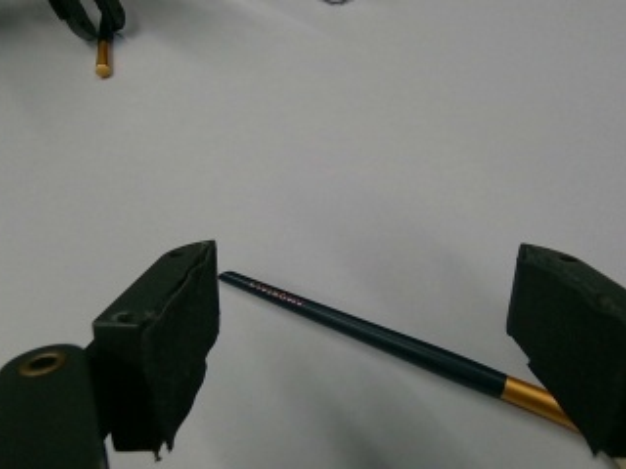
- How far does the camera sit from pixel 505,186 (millimeters)?
- 190 millimeters
- If I'm looking through this camera, how far away is pixel 603,243 (millimeters)?
- 165 millimeters
- In this picture, how far from the camera is pixel 550,335 (millimeters)?
- 84 millimeters
- I need to know if pixel 243,442 is closer than 100 millimeters to the camera.
- nope
- Please report the distance between the lens and pixel 468,155. I need it in millimeters.
- 205 millimeters
- From the camera's point of view, is pixel 435,32 or pixel 533,118 farther away?
- pixel 435,32
